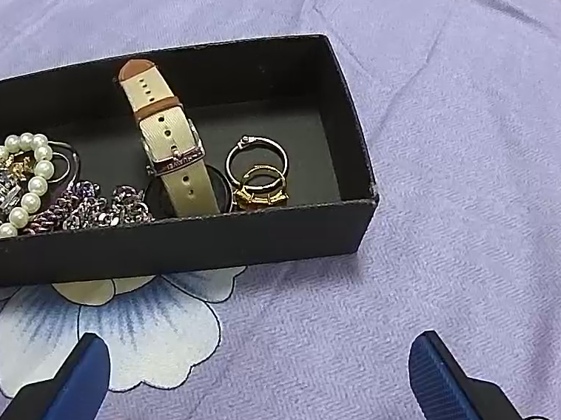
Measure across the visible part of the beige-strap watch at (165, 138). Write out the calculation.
True size ≈ 1.9 cm
Edge pixels: (144, 146), (195, 129)
Size in pixels = √((195 - 144)² + (146 - 129)²) = 54 px
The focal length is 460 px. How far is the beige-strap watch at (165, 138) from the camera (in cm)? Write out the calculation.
Distance from the camera = focal length × true size / size in pixels = 460 × 1.9 / 54 = 16.2 cm
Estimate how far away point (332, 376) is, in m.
0.162
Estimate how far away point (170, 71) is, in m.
0.207
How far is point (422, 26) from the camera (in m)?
0.263
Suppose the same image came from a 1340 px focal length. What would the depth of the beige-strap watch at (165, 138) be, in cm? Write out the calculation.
Distance from the camera = focal length × true size / size in pixels = 1340 × 1.9 / 54 = 47.1 cm
